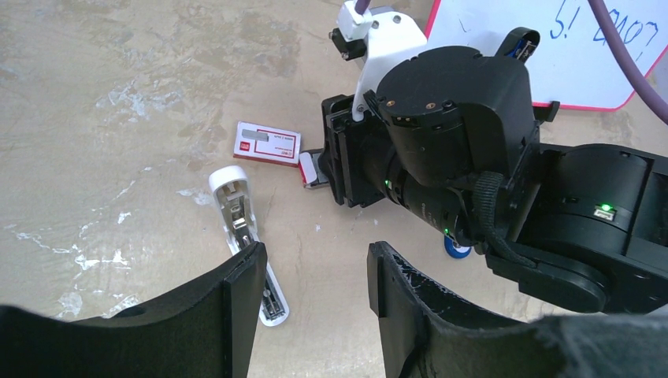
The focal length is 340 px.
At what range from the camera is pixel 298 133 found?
392mm

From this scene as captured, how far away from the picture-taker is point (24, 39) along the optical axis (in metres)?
0.321

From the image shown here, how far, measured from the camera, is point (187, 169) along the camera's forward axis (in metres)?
0.345

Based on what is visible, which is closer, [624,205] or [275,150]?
[624,205]

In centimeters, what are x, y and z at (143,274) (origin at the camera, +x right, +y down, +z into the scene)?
(-18.3, 7.7, 31.4)

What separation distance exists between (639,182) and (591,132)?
0.495 m

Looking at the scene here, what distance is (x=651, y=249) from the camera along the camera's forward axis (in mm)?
145

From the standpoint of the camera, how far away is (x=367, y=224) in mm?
397

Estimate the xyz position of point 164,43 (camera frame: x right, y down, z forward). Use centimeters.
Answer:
(-19.0, -16.1, 36.3)

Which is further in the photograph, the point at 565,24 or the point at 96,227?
the point at 565,24

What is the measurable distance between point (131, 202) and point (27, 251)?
0.087m

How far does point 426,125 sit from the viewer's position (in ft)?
0.516

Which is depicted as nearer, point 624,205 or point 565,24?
point 624,205

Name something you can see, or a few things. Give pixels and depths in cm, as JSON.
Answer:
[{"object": "white oblong bar", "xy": [245, 233], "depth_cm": 31.2}]

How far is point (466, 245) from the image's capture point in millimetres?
216

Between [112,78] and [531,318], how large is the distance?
1.875ft

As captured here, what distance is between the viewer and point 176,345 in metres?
0.062

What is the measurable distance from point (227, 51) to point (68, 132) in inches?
7.03
